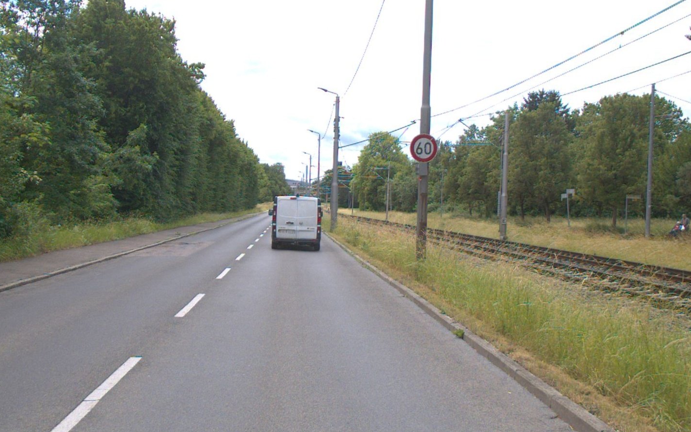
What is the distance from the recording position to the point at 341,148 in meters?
52.0

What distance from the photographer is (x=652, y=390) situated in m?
6.22

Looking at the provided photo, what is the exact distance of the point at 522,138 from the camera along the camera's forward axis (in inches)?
2748

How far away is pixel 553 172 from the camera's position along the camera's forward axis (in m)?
67.8

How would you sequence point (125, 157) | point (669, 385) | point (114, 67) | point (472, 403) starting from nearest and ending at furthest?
point (669, 385), point (472, 403), point (125, 157), point (114, 67)

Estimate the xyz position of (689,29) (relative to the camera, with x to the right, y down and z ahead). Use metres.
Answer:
(18.75, -9.71, 43.27)

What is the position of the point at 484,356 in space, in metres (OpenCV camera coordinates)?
(1.50, 1.45, 8.52)

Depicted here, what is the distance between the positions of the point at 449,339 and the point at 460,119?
44127 millimetres

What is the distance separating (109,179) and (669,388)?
33.6 meters

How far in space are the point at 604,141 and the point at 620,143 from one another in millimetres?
1321

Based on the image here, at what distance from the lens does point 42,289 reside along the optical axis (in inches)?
576

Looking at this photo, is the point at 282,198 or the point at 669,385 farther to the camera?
the point at 282,198

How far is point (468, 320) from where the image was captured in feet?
34.1

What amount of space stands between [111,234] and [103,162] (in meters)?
6.81

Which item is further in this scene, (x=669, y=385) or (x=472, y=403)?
(x=472, y=403)

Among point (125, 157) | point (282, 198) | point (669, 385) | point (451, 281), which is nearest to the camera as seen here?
point (669, 385)

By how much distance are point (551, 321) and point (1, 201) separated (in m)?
13.1

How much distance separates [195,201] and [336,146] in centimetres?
2356

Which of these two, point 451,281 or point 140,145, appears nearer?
point 451,281

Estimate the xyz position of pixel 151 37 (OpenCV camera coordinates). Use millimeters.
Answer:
(-10927, -9592, 43454)

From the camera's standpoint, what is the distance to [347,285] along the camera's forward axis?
16.1 meters

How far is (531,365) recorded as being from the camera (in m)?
7.58

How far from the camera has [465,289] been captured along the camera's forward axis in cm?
1298
